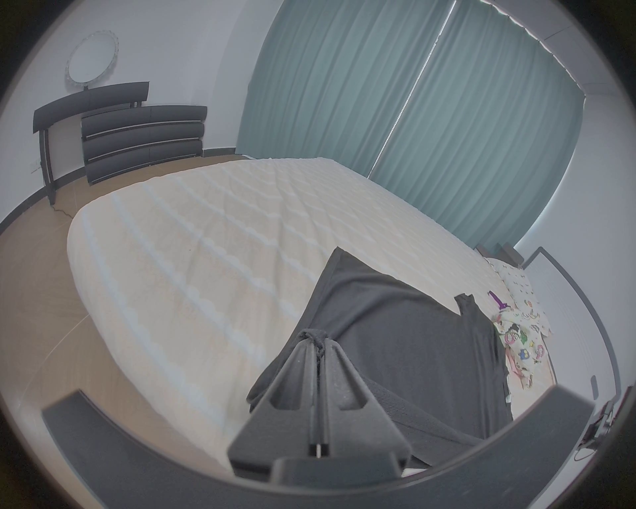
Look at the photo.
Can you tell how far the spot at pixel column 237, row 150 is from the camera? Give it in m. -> Approximately 1.922 m.
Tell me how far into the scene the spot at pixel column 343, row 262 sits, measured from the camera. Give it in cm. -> Approximately 32.2 cm.
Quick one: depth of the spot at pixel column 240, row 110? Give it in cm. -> Approximately 153.1 cm.
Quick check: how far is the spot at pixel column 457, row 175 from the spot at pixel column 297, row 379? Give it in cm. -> Approximately 180.7 cm.
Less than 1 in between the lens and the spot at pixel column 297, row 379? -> No.
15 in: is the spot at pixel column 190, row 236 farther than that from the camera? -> No.
